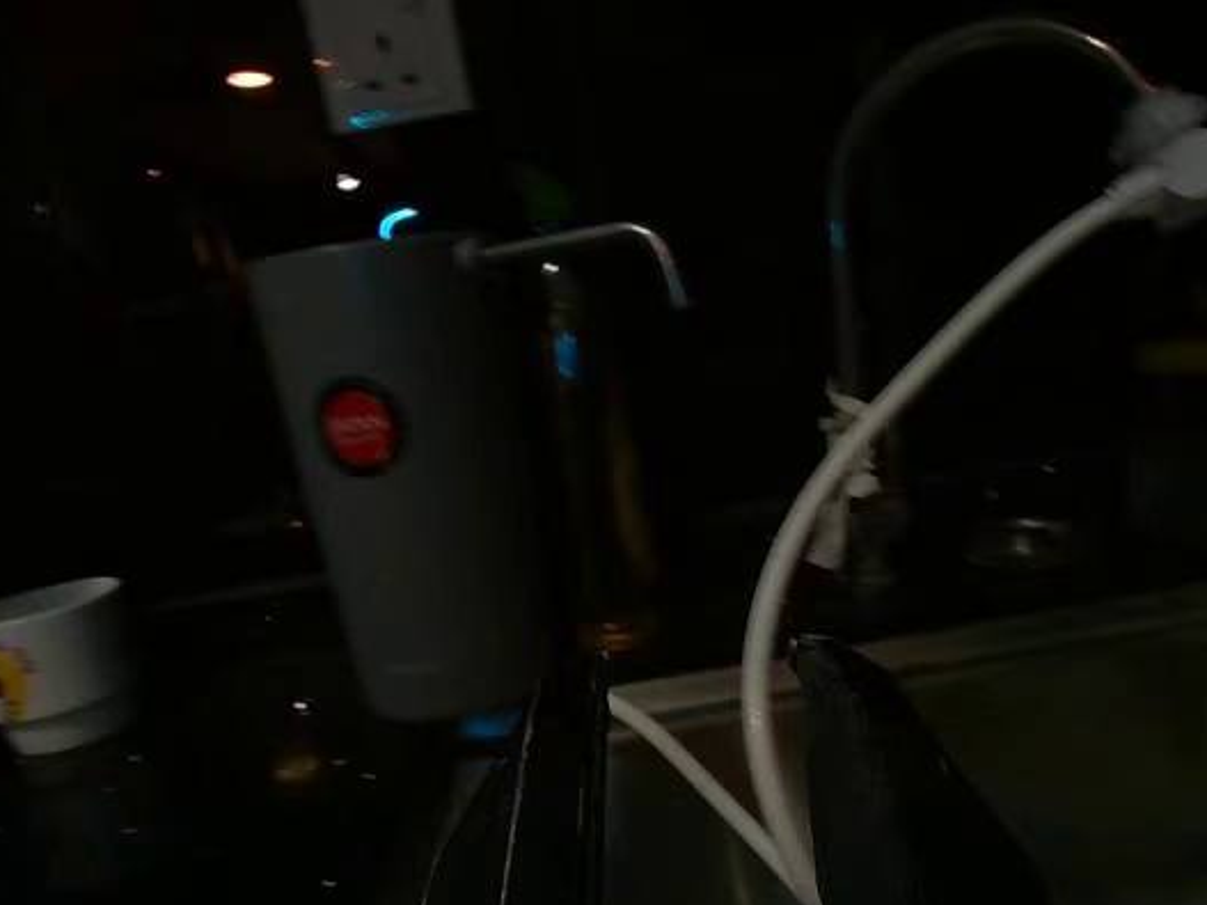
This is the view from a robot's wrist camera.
Operator: If a scanner read this picture from top to bottom, which of the grey canister or the wall socket would get scanned first? Return JSON.
Robot: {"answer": "the wall socket"}
Operator: Viewing this photo on a small screen that starts at the top and scrolls down, which of the wall socket or the grey canister comes into view last? Return JSON.
Robot: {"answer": "the grey canister"}
